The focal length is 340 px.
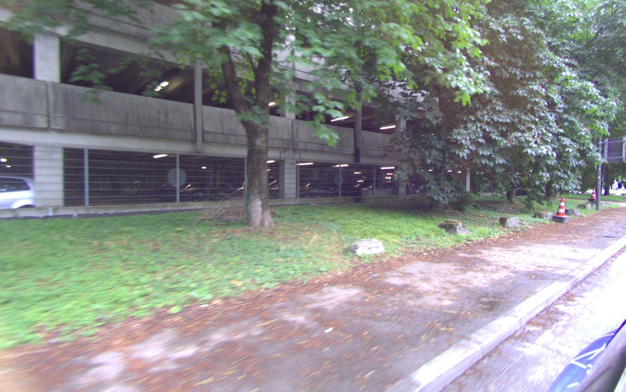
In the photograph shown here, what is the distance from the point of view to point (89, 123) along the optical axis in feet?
30.5

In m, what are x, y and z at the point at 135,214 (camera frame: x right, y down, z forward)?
(-5.29, 0.52, 10.09)

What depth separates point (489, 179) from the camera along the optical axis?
12.7 metres

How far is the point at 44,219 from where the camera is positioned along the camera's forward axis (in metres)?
8.66

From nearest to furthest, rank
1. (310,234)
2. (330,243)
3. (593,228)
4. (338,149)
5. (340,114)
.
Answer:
(340,114) → (330,243) → (310,234) → (593,228) → (338,149)

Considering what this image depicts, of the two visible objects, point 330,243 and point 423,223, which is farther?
point 423,223

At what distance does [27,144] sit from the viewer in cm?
859

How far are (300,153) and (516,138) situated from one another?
7934 mm

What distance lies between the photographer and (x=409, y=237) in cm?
798

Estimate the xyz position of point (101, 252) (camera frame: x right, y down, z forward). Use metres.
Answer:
(-3.36, 0.86, 5.38)

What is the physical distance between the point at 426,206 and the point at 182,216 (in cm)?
889

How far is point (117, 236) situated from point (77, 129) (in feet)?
15.1

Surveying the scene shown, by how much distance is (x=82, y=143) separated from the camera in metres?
9.37

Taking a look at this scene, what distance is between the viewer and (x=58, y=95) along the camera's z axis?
8.90m

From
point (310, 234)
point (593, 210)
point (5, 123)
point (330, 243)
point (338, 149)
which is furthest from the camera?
point (593, 210)

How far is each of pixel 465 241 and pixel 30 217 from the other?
1071cm

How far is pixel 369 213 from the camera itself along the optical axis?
1067 cm

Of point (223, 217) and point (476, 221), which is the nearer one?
point (223, 217)

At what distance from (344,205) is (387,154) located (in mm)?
5667

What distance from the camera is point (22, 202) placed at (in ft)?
30.1

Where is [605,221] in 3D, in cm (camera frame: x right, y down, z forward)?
(1136, 95, 1351)

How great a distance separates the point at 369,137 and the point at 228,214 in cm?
997
